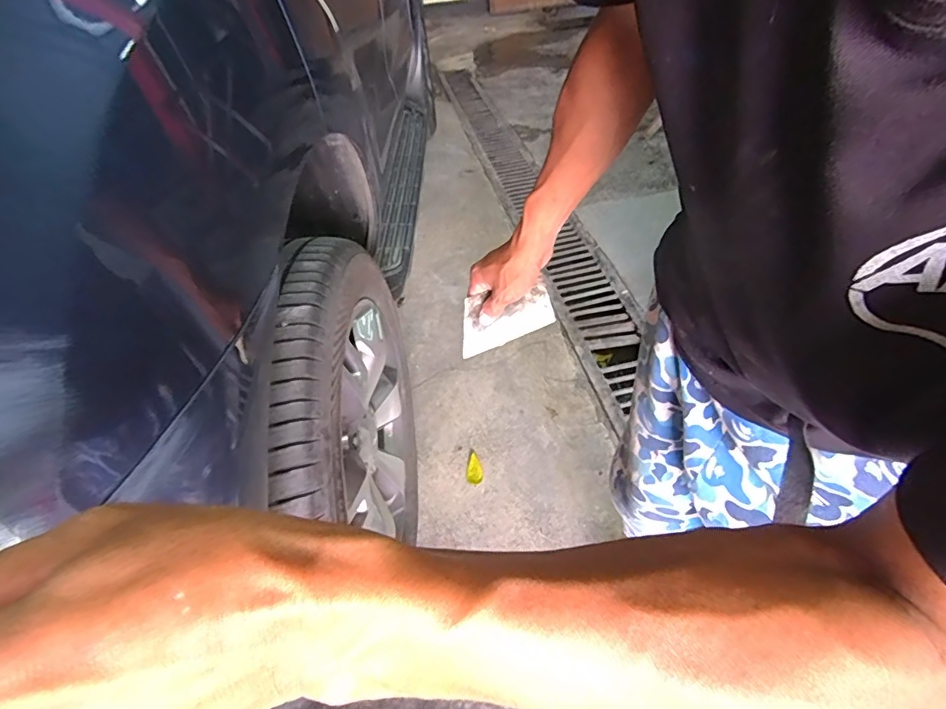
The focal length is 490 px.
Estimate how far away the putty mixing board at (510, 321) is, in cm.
69.3
